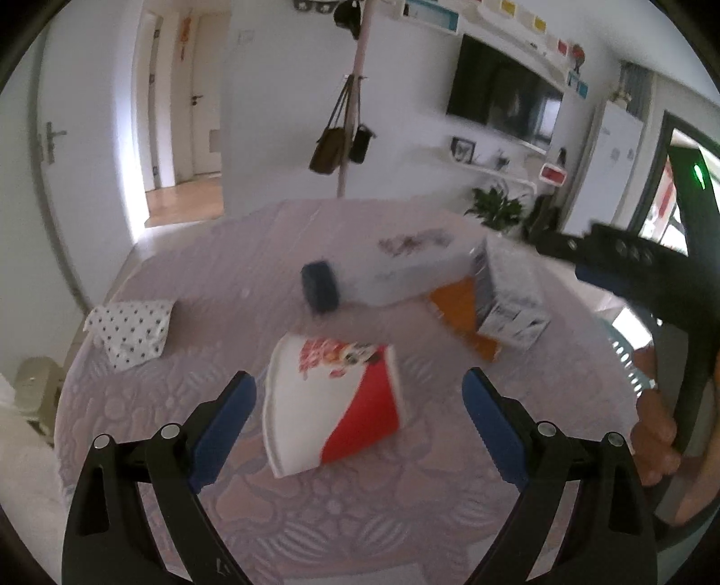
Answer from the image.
Checking: how far is the round table at x=252, y=279 from my camera right now?
It's about 250 millimeters away.

whats closer to the camera the carton at x=511, y=294 or pixel x=173, y=159
The carton at x=511, y=294 is closer to the camera.

Camera-wise, the dotted white packet at x=131, y=328 or pixel x=574, y=147, which is closer?
The dotted white packet at x=131, y=328 is nearer.

Which one is deeper in the image, pixel x=266, y=200 or the blue cap at x=321, y=287?
Pixel x=266, y=200 lies farther out.

Tell me the distance from the viewpoint to pixel x=501, y=232.
It's about 1872 millimeters away.

